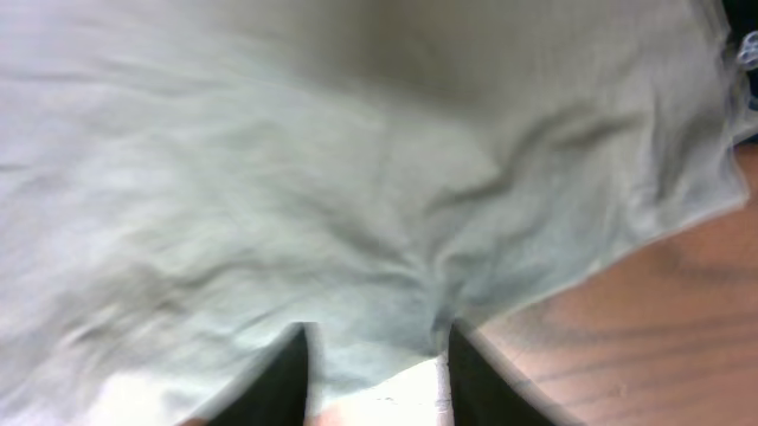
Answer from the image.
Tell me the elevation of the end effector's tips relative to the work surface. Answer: approximately 0.111 metres
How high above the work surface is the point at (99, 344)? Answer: approximately 0.020 metres
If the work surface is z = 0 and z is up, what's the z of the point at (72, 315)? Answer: approximately 0.020 metres
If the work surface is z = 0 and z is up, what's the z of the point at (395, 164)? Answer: approximately 0.000 metres
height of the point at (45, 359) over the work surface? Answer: approximately 0.025 metres
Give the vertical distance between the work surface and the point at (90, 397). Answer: approximately 0.022 metres
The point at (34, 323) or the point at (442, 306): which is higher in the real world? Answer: the point at (34, 323)
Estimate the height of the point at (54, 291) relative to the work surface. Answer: approximately 0.018 metres
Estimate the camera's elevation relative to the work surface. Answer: approximately 0.195 metres
